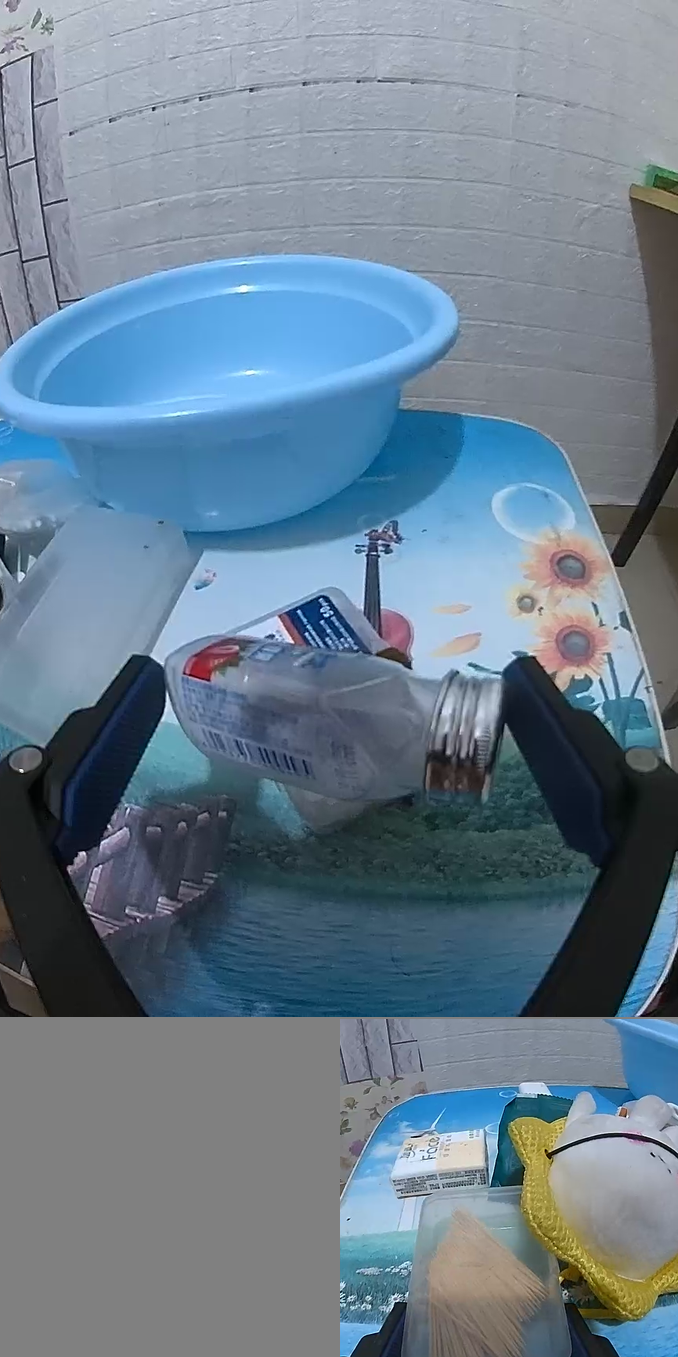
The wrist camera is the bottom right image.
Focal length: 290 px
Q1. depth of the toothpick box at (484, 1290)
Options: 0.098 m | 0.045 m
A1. 0.098 m

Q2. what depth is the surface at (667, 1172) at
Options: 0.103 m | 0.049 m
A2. 0.103 m

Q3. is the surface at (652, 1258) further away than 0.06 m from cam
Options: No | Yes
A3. Yes

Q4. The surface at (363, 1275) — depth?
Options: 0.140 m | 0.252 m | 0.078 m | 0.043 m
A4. 0.140 m

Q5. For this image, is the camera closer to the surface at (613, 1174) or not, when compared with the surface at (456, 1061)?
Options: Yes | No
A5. Yes

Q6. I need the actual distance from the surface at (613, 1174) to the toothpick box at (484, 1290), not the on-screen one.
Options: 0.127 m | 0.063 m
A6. 0.063 m

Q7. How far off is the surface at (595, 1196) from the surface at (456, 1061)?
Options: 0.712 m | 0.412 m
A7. 0.712 m

